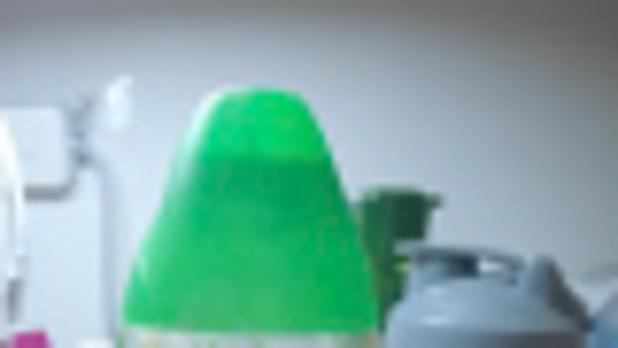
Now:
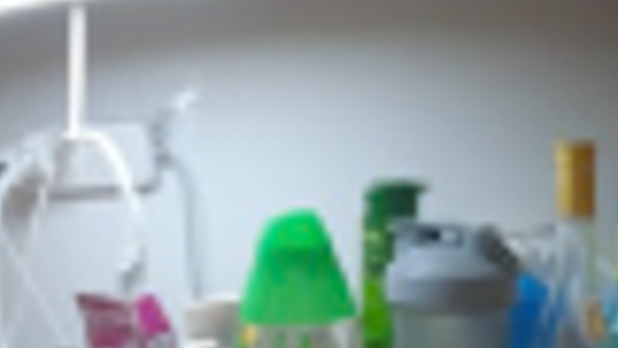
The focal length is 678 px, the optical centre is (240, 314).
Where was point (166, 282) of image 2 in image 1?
[67, 319]
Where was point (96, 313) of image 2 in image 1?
out of view
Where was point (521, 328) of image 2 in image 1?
out of view
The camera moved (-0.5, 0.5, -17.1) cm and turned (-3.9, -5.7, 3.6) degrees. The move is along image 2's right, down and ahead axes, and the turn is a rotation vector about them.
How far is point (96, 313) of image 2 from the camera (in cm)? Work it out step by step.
Same point in image 1: out of view, so can't triangulate
Estimated depth ≈ 60.3 cm
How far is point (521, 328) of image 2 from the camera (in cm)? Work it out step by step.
Same point in image 1: out of view, so can't triangulate
Estimated depth ≈ 43.5 cm
